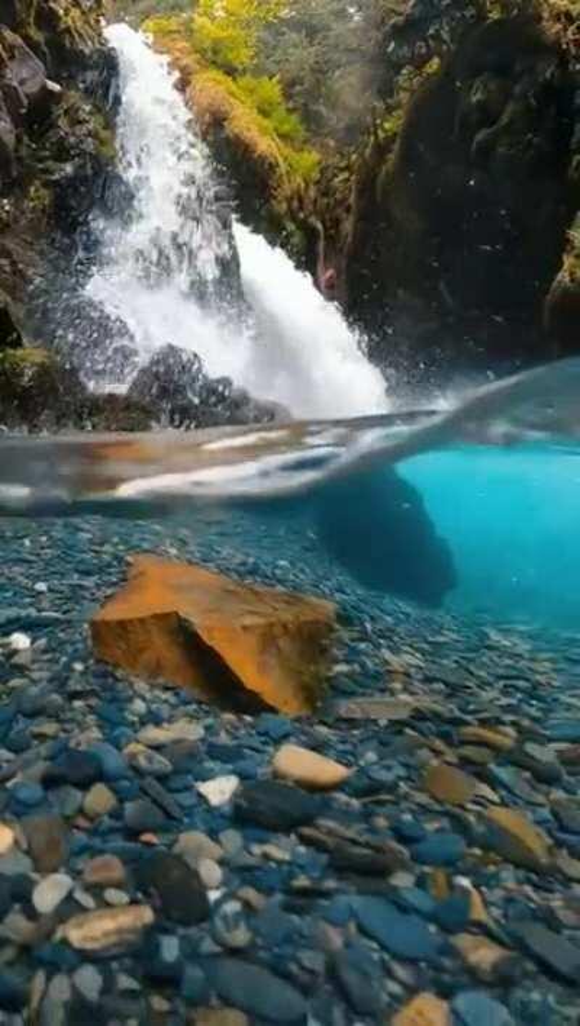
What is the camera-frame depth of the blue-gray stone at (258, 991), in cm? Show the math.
Edges: (208, 968), (306, 1016)
Real size across the view: about 5.3 cm
Size in pixels = sqrt((306 - 208)^2 + (1016 - 968)^2) = 109 px
Focal length: about 450 px
Distance = focal length * real size / size in pixels = 450 * 5.3 / 109 = 21.9 cm
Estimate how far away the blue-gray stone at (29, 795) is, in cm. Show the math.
Edges: (10, 795), (44, 795)
Real size across the view: about 2.3 cm
Size in pixels = 44 - 10 = 34 px
Distance = focal length * real size / size in pixels = 450 * 2.3 / 34 = 30.4 cm
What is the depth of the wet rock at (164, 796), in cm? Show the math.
Edges: (143, 779), (181, 819)
Real size across the view: about 3.7 cm
Size in pixels = sqrt((181 - 143)^2 + (819 - 779)^2) = 55 px
Distance = focal length * real size / size in pixels = 450 * 3.7 / 55 = 30.3 cm
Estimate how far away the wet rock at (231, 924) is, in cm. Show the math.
Edges: (232, 898), (232, 950)
Real size across the view: about 2.8 cm
Size in pixels = 950 - 898 = 52 px
Distance = focal length * real size / size in pixels = 450 * 2.8 / 52 = 24.2 cm
